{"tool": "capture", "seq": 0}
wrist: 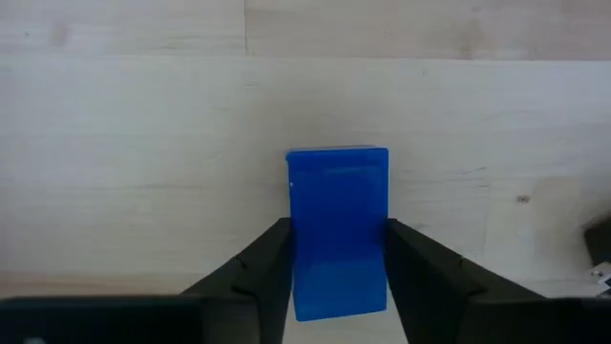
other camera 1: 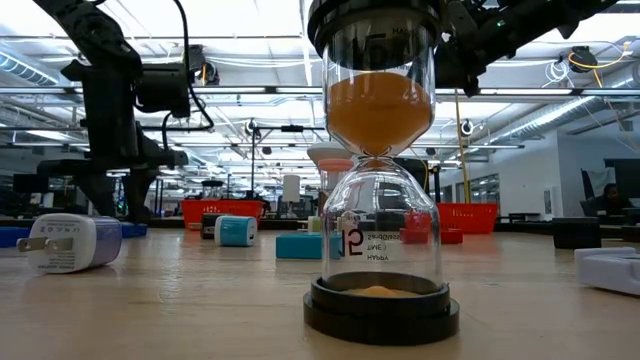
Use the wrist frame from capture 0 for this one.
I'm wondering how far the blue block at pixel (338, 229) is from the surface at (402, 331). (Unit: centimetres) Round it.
7 centimeters

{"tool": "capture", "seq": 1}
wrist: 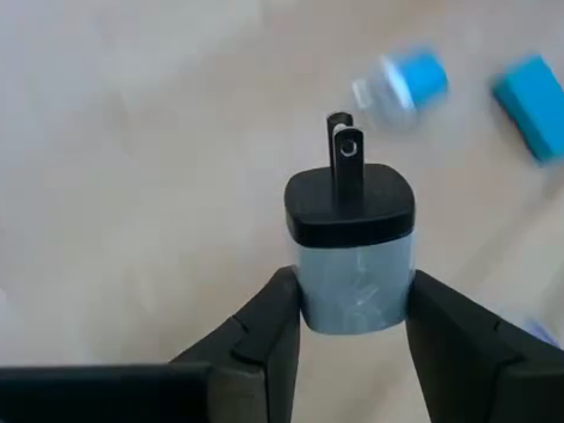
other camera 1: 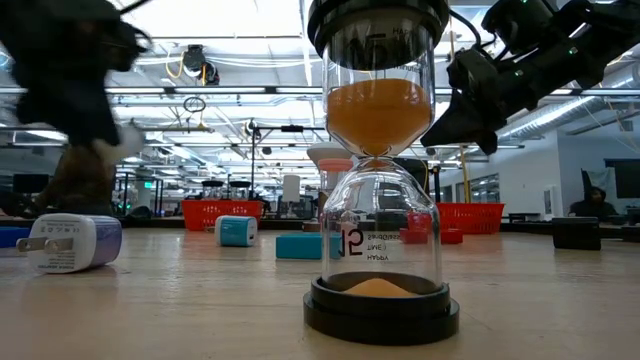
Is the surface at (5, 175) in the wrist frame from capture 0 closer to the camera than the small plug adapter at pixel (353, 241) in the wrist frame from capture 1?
No

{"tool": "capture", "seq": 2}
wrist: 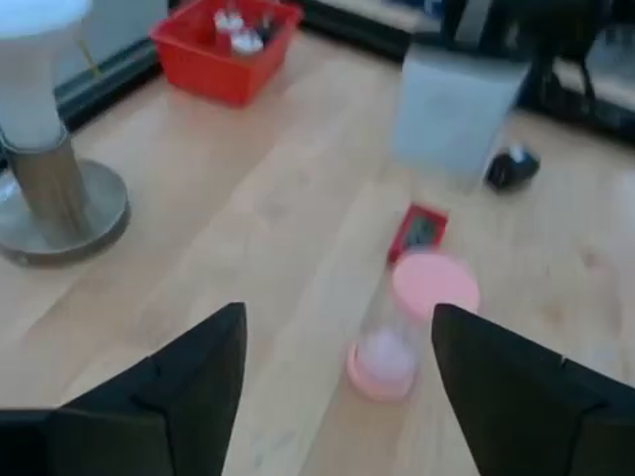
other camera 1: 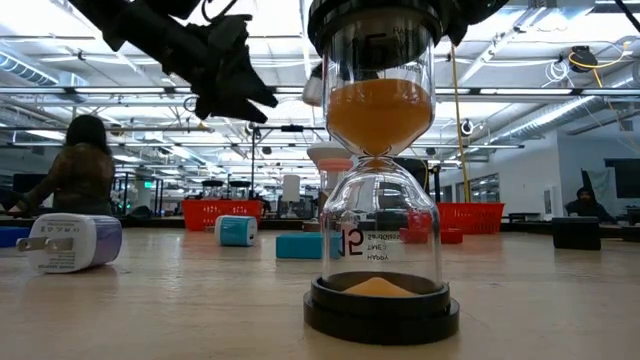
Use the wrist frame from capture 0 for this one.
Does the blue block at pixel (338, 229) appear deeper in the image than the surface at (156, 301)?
Yes

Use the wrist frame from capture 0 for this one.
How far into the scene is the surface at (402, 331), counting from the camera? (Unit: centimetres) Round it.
14 centimeters

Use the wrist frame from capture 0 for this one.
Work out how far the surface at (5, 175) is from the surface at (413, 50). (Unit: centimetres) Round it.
15 centimeters

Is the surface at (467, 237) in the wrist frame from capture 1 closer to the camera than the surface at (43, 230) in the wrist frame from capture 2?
Yes

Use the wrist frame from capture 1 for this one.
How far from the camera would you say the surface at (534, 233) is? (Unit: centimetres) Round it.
22 centimeters

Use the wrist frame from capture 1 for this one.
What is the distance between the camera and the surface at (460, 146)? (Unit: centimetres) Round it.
23 centimeters

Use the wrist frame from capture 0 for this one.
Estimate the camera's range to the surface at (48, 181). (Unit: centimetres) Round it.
11 centimeters

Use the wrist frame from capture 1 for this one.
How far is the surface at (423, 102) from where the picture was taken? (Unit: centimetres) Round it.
20 centimeters

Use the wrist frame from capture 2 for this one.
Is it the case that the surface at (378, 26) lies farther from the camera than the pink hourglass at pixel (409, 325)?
Yes

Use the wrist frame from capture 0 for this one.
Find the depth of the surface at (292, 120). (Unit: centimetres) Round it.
11 centimeters

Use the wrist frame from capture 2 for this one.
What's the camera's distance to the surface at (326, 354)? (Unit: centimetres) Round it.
29 centimeters

